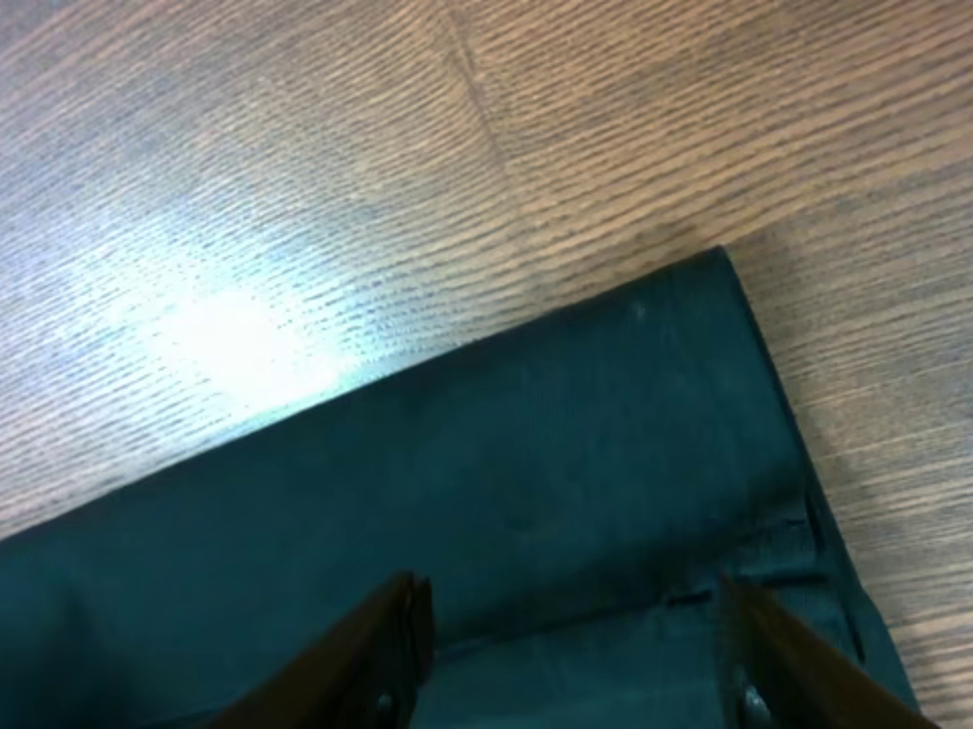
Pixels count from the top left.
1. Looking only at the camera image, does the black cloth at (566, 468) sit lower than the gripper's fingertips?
no
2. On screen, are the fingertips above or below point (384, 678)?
above
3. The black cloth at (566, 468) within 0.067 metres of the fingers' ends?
no
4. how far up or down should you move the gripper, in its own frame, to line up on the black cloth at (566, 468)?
0.041 metres down
